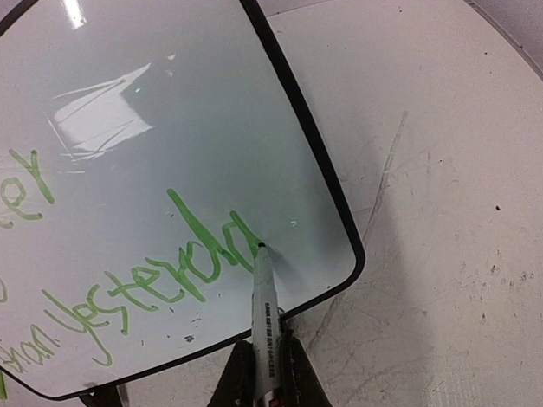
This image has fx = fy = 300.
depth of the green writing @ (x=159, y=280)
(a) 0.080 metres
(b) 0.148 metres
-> b
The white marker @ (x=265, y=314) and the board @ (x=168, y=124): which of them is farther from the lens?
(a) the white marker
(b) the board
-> b
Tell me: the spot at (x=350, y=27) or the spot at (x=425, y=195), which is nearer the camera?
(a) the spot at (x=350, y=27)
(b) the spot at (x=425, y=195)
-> b
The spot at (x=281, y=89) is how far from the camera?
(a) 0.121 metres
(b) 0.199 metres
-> a
